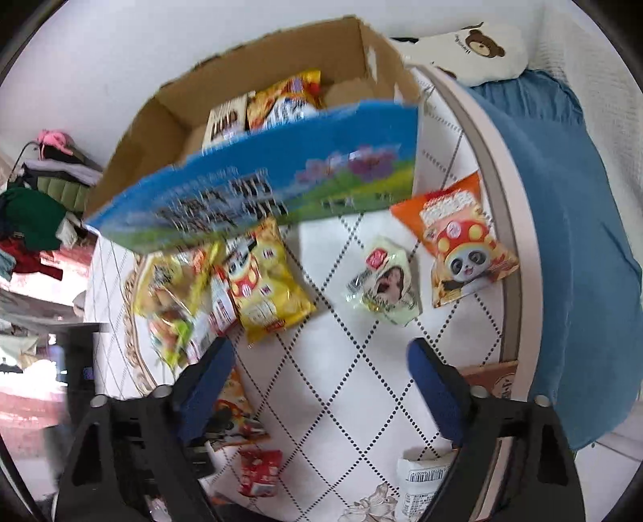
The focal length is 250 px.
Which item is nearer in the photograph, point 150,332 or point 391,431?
point 391,431

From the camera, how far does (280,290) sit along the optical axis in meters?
0.20

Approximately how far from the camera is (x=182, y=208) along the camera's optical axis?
17.9 cm

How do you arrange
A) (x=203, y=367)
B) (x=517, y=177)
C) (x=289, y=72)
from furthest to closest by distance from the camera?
(x=289, y=72), (x=517, y=177), (x=203, y=367)

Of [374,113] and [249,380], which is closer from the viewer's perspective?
[374,113]

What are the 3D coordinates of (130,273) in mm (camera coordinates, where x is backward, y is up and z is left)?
(-309, 1, 295)

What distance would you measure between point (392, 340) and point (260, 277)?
0.404 feet

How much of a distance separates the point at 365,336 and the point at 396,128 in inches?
6.30

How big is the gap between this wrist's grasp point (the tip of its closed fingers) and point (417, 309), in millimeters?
104

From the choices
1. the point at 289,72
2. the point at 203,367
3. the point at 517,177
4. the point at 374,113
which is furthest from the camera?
the point at 289,72

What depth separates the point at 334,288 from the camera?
0.717 feet

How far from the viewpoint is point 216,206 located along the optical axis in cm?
18.6

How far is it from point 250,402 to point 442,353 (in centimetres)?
18.6

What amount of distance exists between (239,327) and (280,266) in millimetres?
81

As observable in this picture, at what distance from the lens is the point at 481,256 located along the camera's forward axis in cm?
16.0

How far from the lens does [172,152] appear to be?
304mm

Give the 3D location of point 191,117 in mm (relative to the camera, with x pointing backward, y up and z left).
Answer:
(-318, 265, 215)

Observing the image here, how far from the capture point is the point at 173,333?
9.95 inches

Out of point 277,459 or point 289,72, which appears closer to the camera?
point 277,459

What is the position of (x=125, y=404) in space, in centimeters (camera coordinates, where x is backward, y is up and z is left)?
(-5.5, -4.4, 6.5)

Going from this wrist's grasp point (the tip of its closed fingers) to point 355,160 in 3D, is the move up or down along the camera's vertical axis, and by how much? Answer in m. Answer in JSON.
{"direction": "up", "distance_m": 0.111}

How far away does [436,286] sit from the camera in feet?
0.61

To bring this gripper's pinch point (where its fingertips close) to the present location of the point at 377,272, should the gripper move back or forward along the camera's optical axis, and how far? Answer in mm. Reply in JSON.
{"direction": "forward", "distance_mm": 79}

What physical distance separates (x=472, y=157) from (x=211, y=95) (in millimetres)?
376

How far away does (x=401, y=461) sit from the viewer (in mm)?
164

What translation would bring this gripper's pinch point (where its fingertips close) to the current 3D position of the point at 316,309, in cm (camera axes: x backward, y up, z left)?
(-9.0, 0.5, 0.3)

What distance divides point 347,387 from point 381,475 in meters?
0.10
